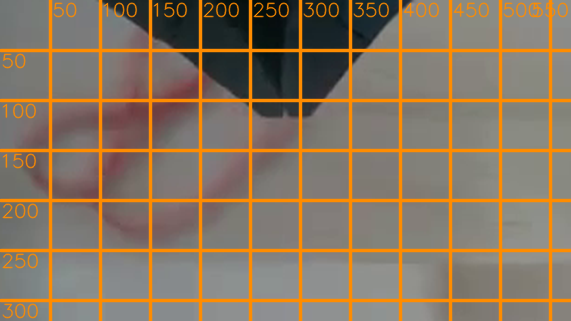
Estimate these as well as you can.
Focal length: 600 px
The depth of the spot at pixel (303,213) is 7.1 in.
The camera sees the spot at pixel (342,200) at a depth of 7.2 in.
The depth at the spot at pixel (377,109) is 7.5 in.
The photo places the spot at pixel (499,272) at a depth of 6.9 in.
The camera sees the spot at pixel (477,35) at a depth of 7.8 in.
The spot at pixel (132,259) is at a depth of 7.0 in.
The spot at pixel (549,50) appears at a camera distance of 7.8 in.
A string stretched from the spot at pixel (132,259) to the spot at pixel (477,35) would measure 5.2 in.
